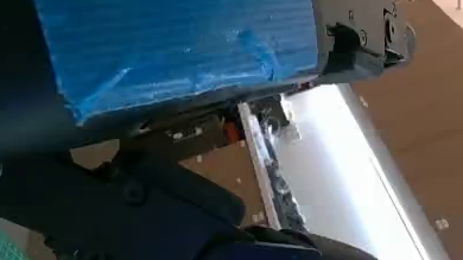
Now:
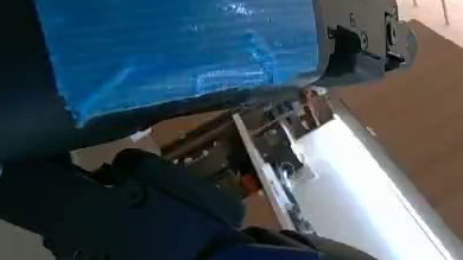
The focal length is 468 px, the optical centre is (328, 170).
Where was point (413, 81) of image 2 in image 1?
[414, 60]
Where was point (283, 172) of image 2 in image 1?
[268, 127]
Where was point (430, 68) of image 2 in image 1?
[433, 49]
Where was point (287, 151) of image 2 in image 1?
[276, 106]
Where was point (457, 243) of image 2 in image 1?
[427, 228]
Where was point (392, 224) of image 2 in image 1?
[367, 198]
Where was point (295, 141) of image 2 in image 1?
[285, 98]
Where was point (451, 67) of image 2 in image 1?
[455, 52]
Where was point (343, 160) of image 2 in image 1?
[330, 126]
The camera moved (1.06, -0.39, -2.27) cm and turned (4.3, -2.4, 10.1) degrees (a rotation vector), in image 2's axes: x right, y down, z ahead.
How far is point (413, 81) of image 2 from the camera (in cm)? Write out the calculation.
Same point in image 1: (414, 60)
Lens distortion: small
With the camera's turn undone = (414, 60) rotated by (-4.3, 2.4, -10.1) degrees = (415, 81)
Disparity in x = 415 − 413 = 2 px, too small to triangulate
Estimated depth ≈ 323.0 cm
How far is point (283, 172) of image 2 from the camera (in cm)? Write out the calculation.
Same point in image 1: (268, 127)
Lens distortion: small
With the camera's turn undone = (268, 127) rotated by (-4.3, 2.4, -10.1) degrees = (284, 172)
Disparity in x = 284 − 283 = 1 px, too small to triangulate
Estimated depth ≈ 324.4 cm
